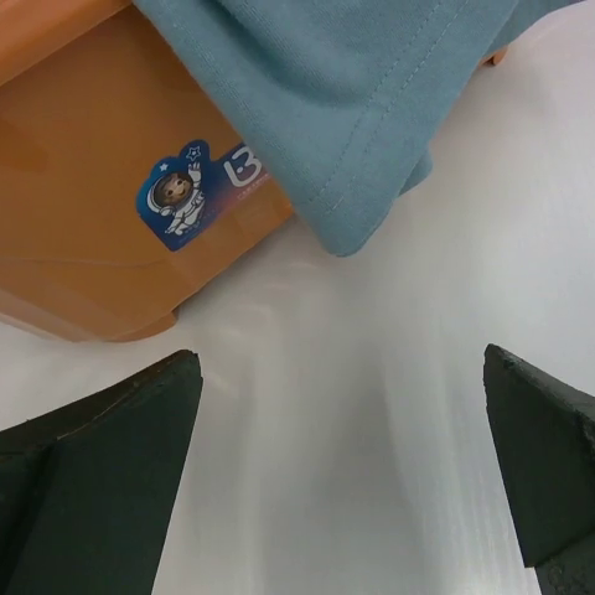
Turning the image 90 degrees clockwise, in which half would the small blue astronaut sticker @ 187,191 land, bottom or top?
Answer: Top
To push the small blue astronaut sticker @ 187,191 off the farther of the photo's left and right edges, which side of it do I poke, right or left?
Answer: Left
